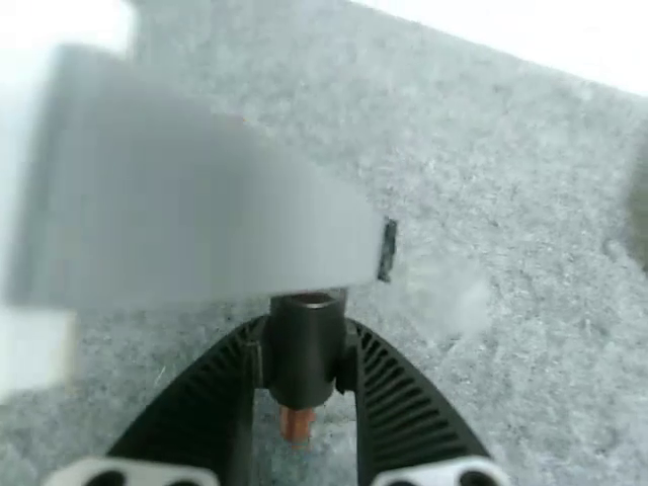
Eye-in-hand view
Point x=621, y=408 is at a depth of 19.6 cm.
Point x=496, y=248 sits 24.9 cm from the camera.
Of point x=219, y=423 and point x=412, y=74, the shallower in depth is point x=219, y=423.
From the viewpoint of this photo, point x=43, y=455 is 16.1 cm away.
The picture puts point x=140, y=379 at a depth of 18.3 cm.
